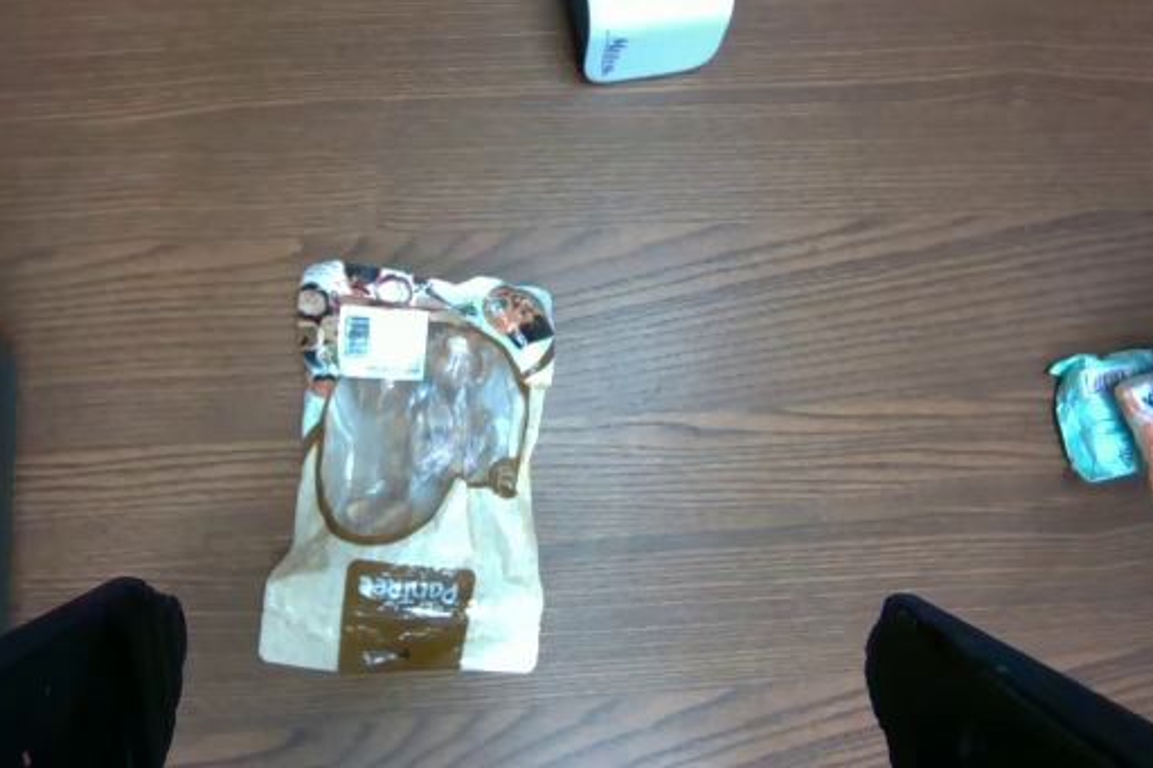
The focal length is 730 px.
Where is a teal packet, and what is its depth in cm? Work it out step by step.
Pixel: (1097, 440)
Edges: (1105, 357), (1116, 476)
Span in pixels = √((1116 - 1105)² + (476 - 357)²) = 120 px
Physical span ≈ 7.4 cm
Depth = focal length × physical span / span in pixels = 730 × 7.4 / 120 = 45.0 cm
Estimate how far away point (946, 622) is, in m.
0.082
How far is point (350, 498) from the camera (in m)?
0.417
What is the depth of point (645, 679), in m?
0.427
